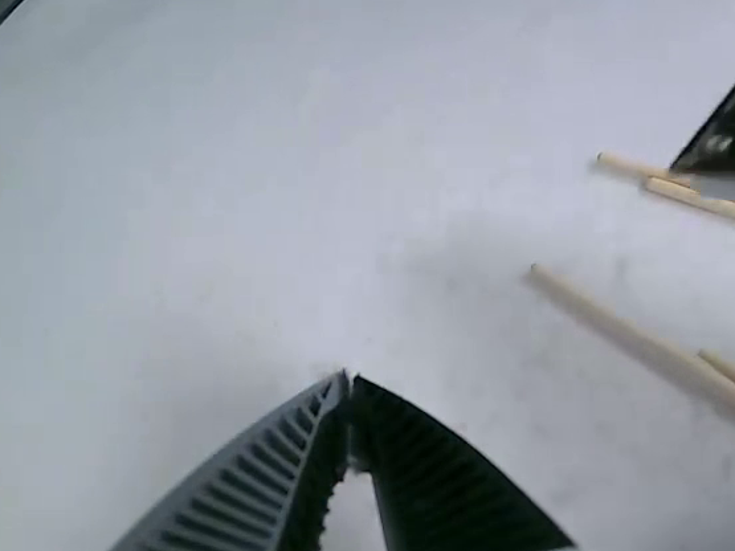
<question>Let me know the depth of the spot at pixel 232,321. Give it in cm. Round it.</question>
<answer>22 centimetres</answer>
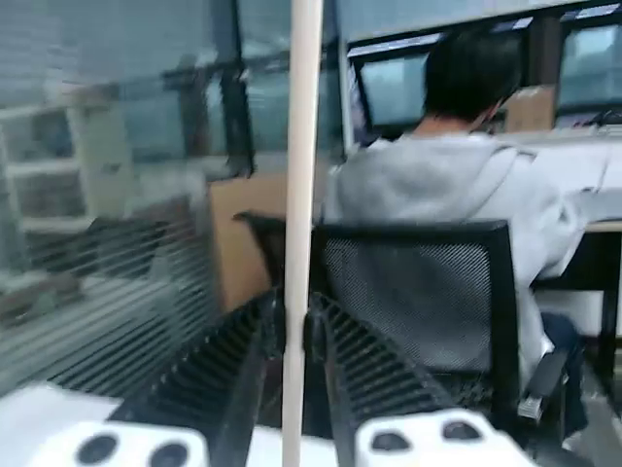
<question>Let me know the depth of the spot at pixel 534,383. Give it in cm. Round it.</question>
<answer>74 centimetres</answer>
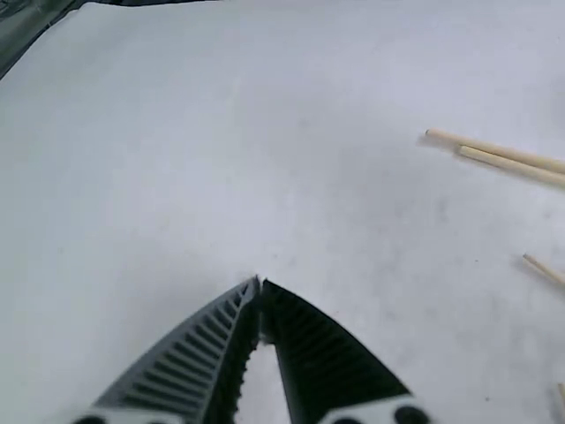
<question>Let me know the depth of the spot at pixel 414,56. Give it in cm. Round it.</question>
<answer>26 centimetres</answer>
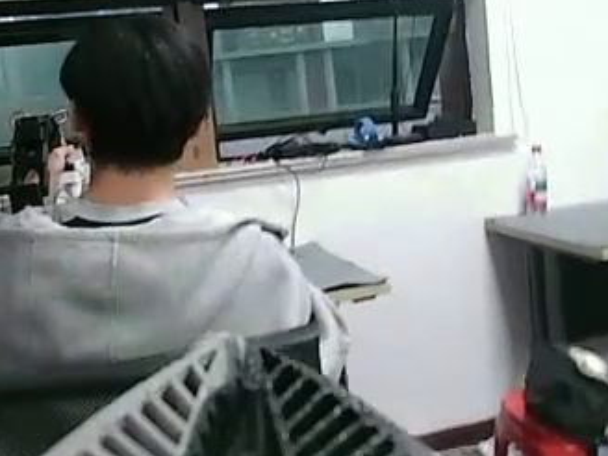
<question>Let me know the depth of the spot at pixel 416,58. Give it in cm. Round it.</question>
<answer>239 centimetres</answer>
